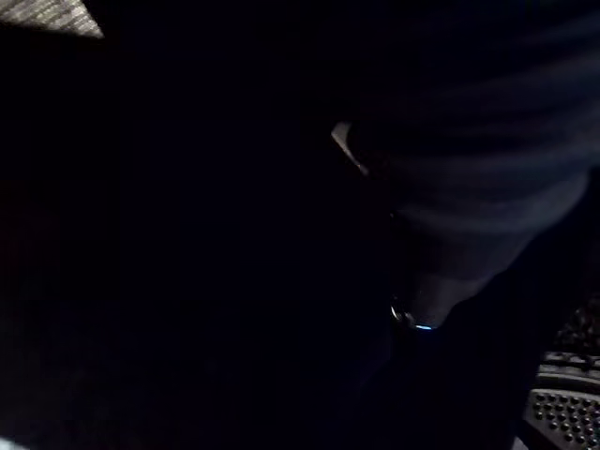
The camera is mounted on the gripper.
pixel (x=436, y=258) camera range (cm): 8
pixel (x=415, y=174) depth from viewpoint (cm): 6
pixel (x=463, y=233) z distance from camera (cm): 7
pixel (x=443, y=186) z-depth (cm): 6
